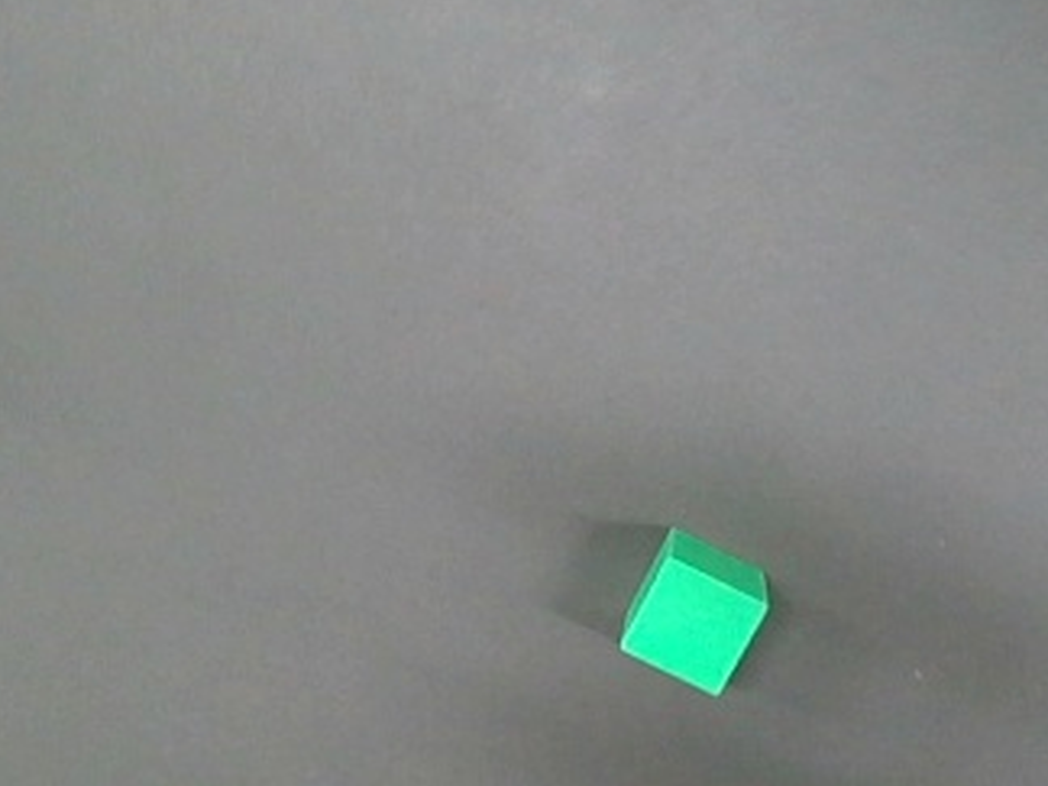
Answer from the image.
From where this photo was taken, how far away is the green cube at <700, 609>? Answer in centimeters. 39.5 cm.
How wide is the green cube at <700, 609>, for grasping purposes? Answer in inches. 1.5 in.
